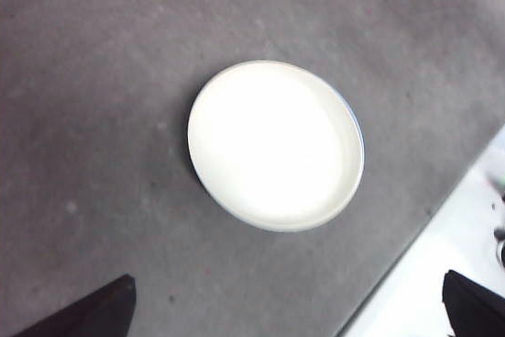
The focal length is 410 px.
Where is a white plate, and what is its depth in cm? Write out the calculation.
Position in the image: (277, 144)
Edge pixels: (198, 94), (351, 196)
Size in pixels = √((351 - 198)² + (196 - 94)²) = 184 px
True size ≈ 20.4 cm
Depth = focal length · true size / size in pixels = 410 · 20.4 / 184 = 45.5 cm
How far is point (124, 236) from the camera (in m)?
0.424
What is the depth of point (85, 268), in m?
0.407
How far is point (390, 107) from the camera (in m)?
0.553
